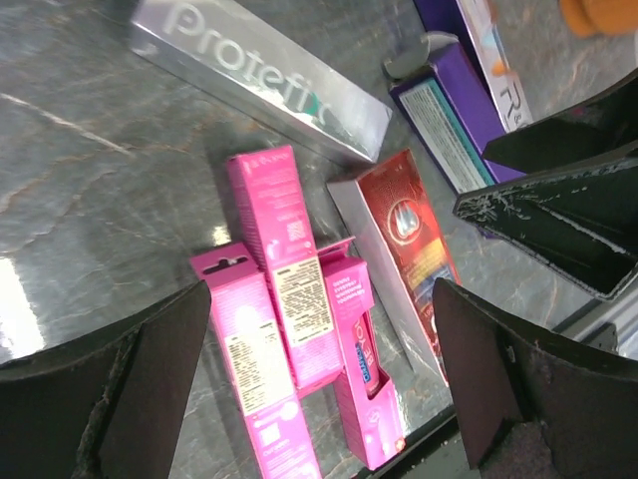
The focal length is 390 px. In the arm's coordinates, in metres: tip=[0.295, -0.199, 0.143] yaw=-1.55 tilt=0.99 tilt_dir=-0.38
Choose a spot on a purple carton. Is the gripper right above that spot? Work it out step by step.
Purple carton: at (449, 109)
Spot straight below the gripper: (235, 271)
Gap right in the image ~ 0.169 m
Gap up in the image ~ 0.124 m
Image right, in the arm's axes = (cos(yaw), sin(yaw)) = (cos(-1.55), sin(-1.55)) = (0.021, -1.000)
Image up, in the arm's axes = (-sin(yaw), cos(yaw)) = (1.000, 0.021)
Move = gap right * image right + gap up * image up = 0.169 * (0.021, -1.000) + 0.124 * (1.000, 0.021) = (0.128, -0.166) m
Goal = tip + move = (0.295, -0.199) + (0.128, -0.166) = (0.423, -0.365) m
Length of the move = sqrt(0.128**2 + (-0.166)**2) = 0.210 m
Lined up (within 0.02 m)? 0.210 >= 0.02, so no
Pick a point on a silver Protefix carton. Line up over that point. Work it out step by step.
Silver Protefix carton: at (209, 42)
Spot straight below the gripper: (235, 271)
Gap right in the image ~ -0.019 m
Gap up in the image ~ 0.130 m
Image right, in the arm's axes = (cos(yaw), sin(yaw)) = (cos(-1.55), sin(-1.55)) = (0.021, -1.000)
Image up, in the arm's axes = (-sin(yaw), cos(yaw)) = (1.000, 0.021)
Move = gap right * image right + gap up * image up = -0.019 * (0.021, -1.000) + 0.130 * (1.000, 0.021) = (0.130, 0.022) m
Goal = tip + move = (0.295, -0.199) + (0.130, 0.022) = (0.425, -0.177) m
Length of the move = sqrt(0.130**2 + 0.022**2) = 0.132 m
Lined up before moving (within 0.02 m)? 0.132 >= 0.02, so no
